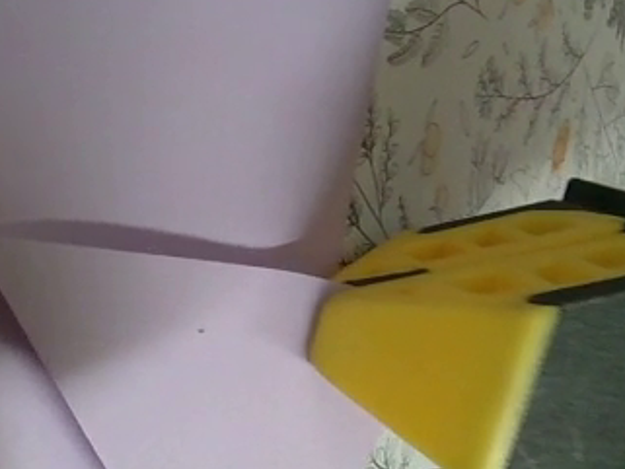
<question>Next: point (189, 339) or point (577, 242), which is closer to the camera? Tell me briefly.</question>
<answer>Looking at point (189, 339) and point (577, 242), the camera sits closer to point (189, 339).</answer>
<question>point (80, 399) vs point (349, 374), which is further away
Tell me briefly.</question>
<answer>When point (80, 399) and point (349, 374) are compared by camera distance, the farther is point (349, 374).</answer>
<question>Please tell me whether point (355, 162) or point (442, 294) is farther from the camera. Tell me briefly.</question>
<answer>Of point (355, 162) and point (442, 294), the one with the larger depth is point (355, 162).</answer>
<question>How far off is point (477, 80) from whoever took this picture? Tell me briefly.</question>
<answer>The camera is separated from point (477, 80) by 22.2 centimetres.</answer>
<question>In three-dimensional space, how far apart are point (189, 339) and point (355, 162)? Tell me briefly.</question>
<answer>The segment joining point (189, 339) and point (355, 162) has a length of 6.2 centimetres.</answer>
